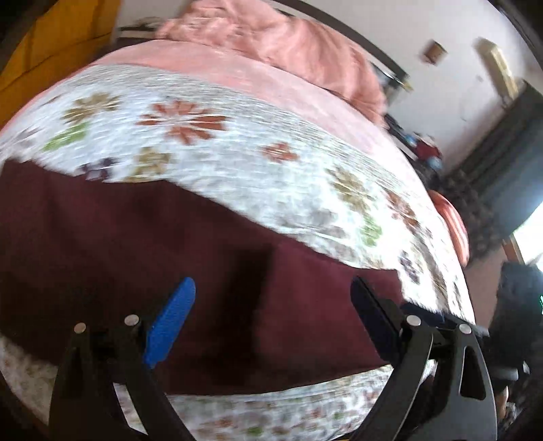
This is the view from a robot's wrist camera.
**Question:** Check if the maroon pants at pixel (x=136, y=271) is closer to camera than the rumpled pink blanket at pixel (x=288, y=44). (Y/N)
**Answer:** Y

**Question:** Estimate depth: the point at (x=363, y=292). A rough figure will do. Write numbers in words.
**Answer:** four inches

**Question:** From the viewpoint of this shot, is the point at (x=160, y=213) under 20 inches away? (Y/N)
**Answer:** Y

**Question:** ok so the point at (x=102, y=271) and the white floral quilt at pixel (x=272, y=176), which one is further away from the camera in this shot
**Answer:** the white floral quilt at pixel (x=272, y=176)

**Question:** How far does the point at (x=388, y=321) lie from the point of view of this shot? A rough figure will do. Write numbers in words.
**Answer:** three inches

